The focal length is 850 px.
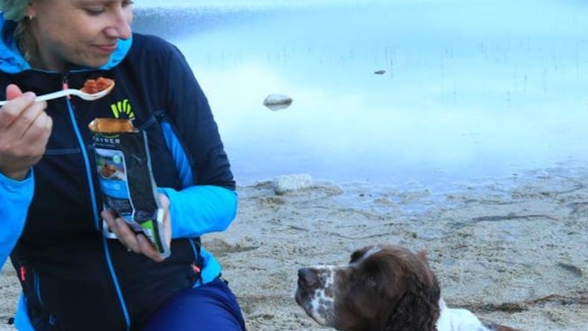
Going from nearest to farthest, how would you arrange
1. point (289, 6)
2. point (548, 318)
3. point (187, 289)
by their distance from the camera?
1. point (187, 289)
2. point (548, 318)
3. point (289, 6)

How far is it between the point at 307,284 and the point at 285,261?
2814 mm

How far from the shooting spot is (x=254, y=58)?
1826 cm

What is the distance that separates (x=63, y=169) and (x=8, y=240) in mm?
358

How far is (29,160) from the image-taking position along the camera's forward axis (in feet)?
8.43

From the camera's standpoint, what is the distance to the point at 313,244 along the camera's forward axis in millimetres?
6579

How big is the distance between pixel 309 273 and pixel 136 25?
23.4 meters

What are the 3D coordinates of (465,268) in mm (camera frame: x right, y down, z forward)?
(1231, 735, 5929)

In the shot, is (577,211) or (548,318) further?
(577,211)

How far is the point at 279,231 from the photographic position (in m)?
6.99

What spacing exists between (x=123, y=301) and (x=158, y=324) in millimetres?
157

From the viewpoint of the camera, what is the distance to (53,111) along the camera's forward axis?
309 cm

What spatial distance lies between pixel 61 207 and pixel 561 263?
3.98 meters

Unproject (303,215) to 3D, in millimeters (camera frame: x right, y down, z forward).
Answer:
(94, 448, 7442)

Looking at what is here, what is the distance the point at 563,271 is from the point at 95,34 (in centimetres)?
396

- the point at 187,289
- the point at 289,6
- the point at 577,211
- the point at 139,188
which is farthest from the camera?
the point at 289,6

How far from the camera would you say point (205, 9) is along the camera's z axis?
34630mm

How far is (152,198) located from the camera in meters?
2.83

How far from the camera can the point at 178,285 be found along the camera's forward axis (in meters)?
3.31

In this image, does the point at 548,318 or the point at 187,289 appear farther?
the point at 548,318

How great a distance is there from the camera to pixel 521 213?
23.4ft

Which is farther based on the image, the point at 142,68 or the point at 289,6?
the point at 289,6

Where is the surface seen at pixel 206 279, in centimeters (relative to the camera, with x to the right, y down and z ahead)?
(-35, 47, 347)
